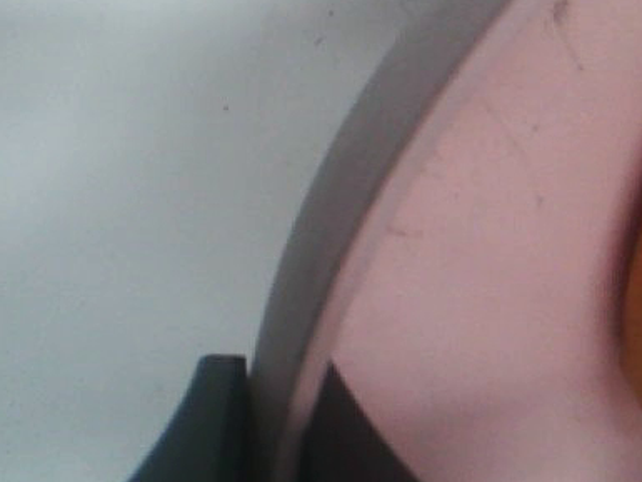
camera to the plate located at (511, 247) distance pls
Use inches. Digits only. 4.7
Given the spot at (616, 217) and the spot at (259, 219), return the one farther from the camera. spot at (259, 219)
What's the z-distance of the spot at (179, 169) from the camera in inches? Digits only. 8.5
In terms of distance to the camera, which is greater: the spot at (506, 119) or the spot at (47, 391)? spot at (47, 391)
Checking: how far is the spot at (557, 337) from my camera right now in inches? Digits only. 5.1
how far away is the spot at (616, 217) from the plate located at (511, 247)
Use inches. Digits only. 0.8
